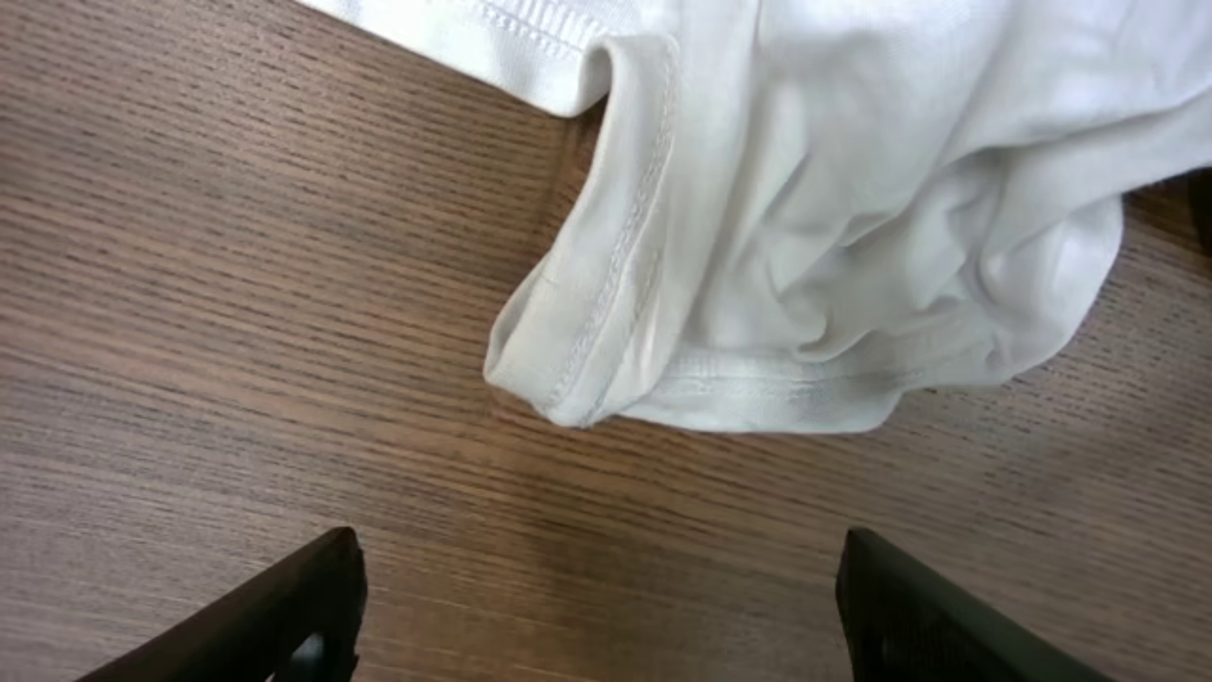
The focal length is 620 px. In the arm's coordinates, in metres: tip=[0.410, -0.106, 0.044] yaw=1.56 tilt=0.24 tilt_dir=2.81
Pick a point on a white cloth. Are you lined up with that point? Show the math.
White cloth: pixel (836, 247)
Spot straight below the gripper: (586, 428)
Gap right in the picture ≈ 0.056 m
Gap up in the picture ≈ 0.045 m
Picture right, in the arm's axes = (cos(yaw), sin(yaw)) = (cos(1.56), sin(1.56)) = (0.011, 1.000)
Picture up, in the arm's axes = (-sin(yaw), cos(yaw)) = (-1.000, 0.011)
Move = gap right × picture right + gap up × picture up = 0.056 × (0.011, 1.000) + 0.045 × (-1.000, 0.011) = (-0.044, 0.056) m
Goal = tip + move = (0.410, -0.106) + (-0.044, 0.056) = (0.366, -0.050) m
Distance to move = √((-0.044)² + 0.056²) = 0.071 m
Lined up (within 0.02 m)? 0.071 ≥ 0.02, so no
